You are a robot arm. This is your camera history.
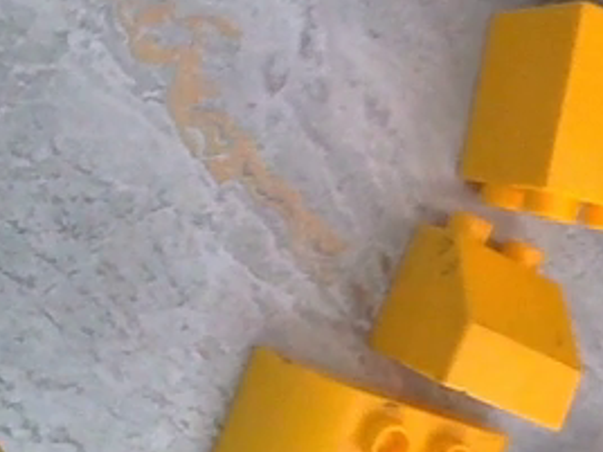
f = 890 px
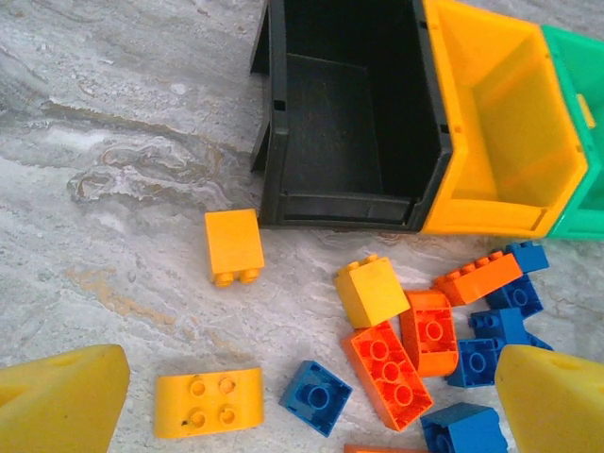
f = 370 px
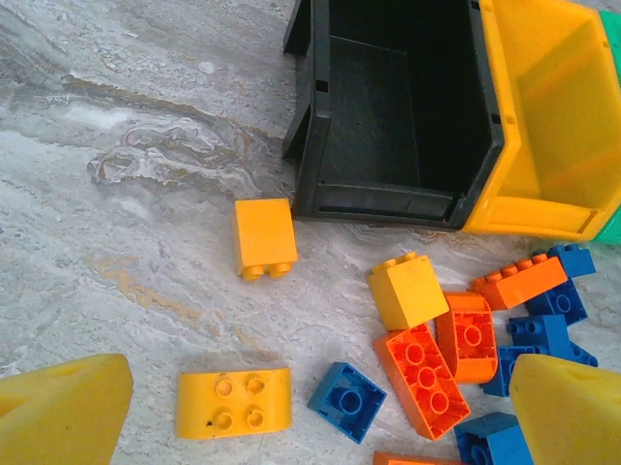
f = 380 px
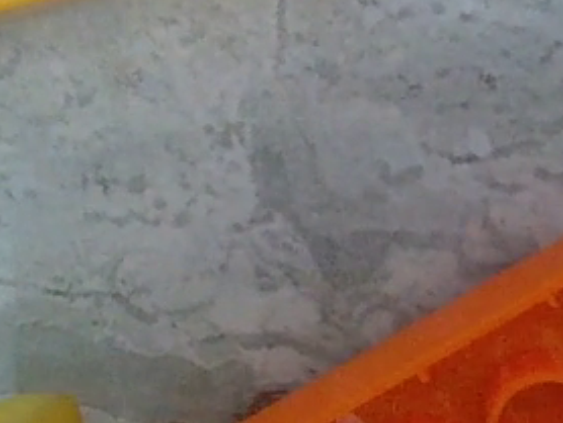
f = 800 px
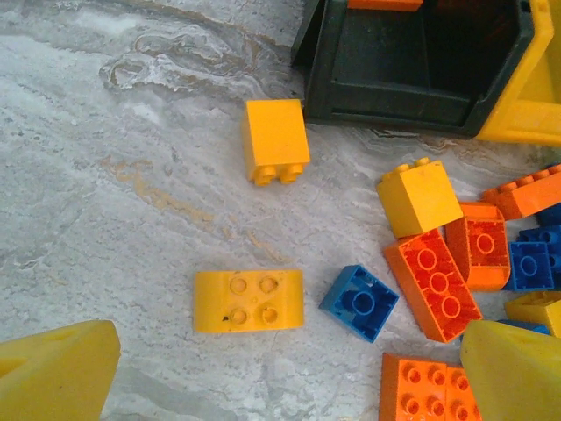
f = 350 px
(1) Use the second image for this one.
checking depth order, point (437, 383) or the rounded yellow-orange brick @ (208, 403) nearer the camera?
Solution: The rounded yellow-orange brick @ (208, 403)
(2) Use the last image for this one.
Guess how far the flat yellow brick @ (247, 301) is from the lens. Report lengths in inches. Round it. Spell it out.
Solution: Seven inches
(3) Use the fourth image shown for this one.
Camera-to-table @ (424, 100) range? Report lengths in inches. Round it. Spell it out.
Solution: Four inches
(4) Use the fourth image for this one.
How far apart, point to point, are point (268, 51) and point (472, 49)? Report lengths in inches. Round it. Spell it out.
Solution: One inch
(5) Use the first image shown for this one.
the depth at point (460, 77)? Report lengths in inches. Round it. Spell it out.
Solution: Eight inches
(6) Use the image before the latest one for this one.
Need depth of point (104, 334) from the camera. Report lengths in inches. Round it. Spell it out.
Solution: Four inches
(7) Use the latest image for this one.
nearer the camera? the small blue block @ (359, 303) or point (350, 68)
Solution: The small blue block @ (359, 303)
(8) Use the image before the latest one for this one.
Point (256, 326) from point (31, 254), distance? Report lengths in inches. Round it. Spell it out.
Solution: One inch
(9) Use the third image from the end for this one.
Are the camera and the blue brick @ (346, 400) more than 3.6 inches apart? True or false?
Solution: True
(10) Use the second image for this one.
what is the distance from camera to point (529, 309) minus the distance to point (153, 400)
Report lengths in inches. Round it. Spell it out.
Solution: Three inches
